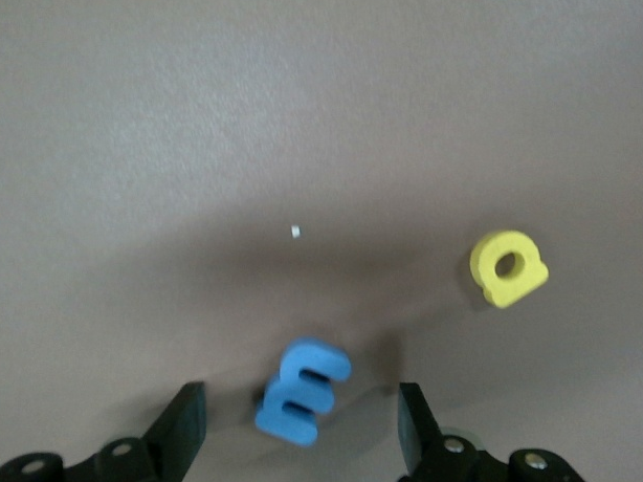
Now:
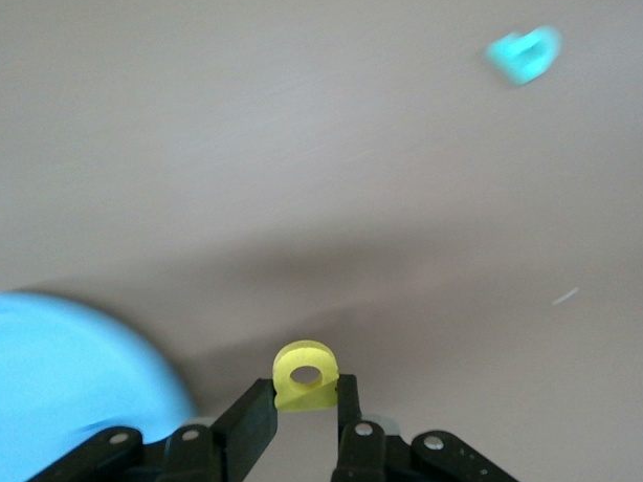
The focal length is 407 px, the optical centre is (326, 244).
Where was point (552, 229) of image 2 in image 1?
[226, 129]
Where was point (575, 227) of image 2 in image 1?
[271, 119]
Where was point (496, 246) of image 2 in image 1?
[121, 175]
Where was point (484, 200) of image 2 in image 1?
[72, 91]
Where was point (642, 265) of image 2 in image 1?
[420, 173]
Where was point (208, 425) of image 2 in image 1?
on the gripper
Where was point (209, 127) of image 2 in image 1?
out of view
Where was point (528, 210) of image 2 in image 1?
[167, 98]
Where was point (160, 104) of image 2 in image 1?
out of view
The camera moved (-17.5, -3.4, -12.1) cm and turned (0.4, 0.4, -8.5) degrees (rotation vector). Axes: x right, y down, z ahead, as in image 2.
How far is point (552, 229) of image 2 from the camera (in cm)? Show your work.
Same point in image 1: (226, 129)
Lens distortion: small
With the camera's turn undone = (226, 129) rotated by (-0.4, -0.4, 8.5) degrees = (241, 118)
Shift in x = 241 - 552 = -311 px
Pixels from centre = 241 - 326 = -85 px
Depth = (focal length · move right - pixels from centre · move ahead) / shift = (407 · (-17.5) - (-85) · (-12.1)) / (-311) = (-7122.5 - 1028.5) / (-311) = -8151 / (-311) = 26.2 cm
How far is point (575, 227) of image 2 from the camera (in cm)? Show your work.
Same point in image 1: (271, 119)
Lens distortion: small
With the camera's turn undone = (271, 119) rotated by (-0.4, -0.4, 8.5) degrees = (287, 115)
Shift in x = 287 - 575 = -288 px
Pixels from centre = 287 - 326 = -39 px
Depth = (focal length · move right - pixels from centre · move ahead) / shift = (407 · (-17.5) - (-39) · (-12.1)) / (-288) = (-7122.5 - 471.9) / (-288) = -7594.4 / (-288) = 26.4 cm
